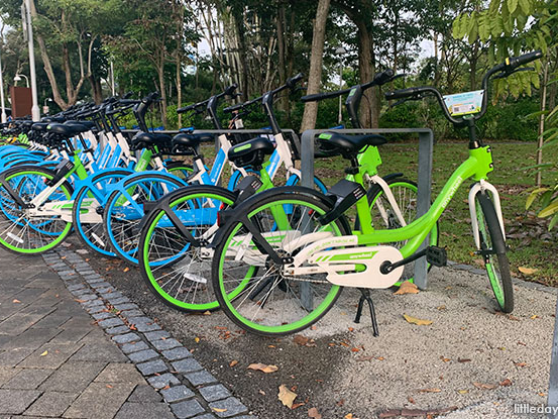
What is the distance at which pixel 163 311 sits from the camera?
11.7 feet

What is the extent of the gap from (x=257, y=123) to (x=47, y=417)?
17.3m

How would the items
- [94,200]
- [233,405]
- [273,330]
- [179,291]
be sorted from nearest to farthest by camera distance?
[233,405] → [273,330] → [179,291] → [94,200]

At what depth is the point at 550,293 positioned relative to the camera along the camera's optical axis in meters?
3.69

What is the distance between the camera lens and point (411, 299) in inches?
144

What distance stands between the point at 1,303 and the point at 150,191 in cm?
146

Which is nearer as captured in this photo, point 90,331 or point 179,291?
point 90,331

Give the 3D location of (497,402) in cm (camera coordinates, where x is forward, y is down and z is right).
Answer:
(236, 86, 97)

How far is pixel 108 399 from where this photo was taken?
242 centimetres

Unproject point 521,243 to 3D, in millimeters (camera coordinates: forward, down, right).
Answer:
(4914, 317, 2234)

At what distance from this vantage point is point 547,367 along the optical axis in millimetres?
2680

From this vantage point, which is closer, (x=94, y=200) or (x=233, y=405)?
(x=233, y=405)

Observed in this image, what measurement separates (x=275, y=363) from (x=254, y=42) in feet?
65.2

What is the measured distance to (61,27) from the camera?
30253 mm

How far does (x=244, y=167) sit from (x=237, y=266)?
2.20ft

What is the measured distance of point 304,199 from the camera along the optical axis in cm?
293

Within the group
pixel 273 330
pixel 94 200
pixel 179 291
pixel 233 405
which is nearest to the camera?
pixel 233 405

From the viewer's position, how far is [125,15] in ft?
77.2

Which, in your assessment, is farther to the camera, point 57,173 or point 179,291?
point 57,173

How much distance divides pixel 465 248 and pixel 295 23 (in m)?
14.9

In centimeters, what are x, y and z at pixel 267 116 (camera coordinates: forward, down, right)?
(377, -66, -8)

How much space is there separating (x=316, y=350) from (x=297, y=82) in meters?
2.19

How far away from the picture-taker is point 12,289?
159 inches
